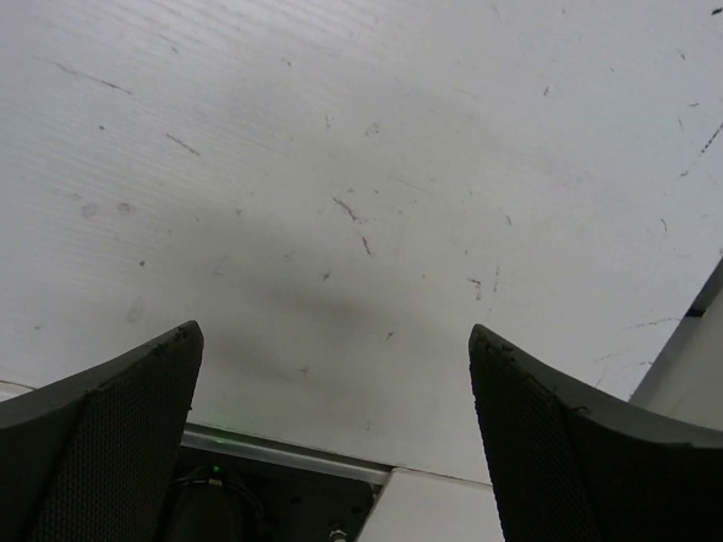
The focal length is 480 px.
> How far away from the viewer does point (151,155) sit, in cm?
21.1 cm
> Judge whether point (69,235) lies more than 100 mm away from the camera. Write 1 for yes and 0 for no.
1
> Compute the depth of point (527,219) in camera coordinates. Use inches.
10.2 in
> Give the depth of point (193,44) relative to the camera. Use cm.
20.0 cm
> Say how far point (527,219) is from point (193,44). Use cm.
18.3 cm
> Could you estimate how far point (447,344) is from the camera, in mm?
277 mm
